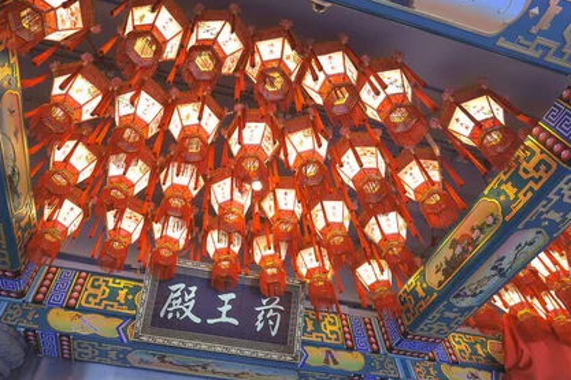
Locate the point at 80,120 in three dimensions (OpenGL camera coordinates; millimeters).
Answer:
(-1394, 469, -2987)

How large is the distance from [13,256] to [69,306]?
2.69 ft

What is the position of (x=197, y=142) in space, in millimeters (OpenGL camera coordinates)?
(-611, 325, -3120)

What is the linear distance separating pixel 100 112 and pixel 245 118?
40.1 inches

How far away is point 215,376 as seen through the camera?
4996mm

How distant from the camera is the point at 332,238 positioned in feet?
12.0

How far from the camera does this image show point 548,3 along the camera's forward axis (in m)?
2.68

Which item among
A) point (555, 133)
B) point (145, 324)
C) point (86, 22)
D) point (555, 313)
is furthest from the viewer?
point (555, 313)

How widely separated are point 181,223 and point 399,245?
1.81 m

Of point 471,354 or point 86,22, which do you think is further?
point 471,354

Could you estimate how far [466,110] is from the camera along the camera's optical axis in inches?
130

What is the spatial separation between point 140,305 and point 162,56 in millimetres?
2467

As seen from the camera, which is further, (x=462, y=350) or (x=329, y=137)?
(x=462, y=350)

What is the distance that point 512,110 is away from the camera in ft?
11.0

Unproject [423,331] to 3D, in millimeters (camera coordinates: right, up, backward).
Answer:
(1461, -1520, -4997)

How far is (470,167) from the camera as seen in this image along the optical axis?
5.33 meters

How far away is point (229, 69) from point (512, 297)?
433 centimetres

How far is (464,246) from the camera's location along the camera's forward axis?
423 cm

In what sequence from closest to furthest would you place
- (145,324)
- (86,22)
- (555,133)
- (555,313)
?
(86,22) → (555,133) → (145,324) → (555,313)

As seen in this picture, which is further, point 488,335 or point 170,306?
point 488,335

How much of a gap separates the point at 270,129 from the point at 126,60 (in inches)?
44.6

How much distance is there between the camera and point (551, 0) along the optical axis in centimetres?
267

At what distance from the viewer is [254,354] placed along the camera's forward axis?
442cm
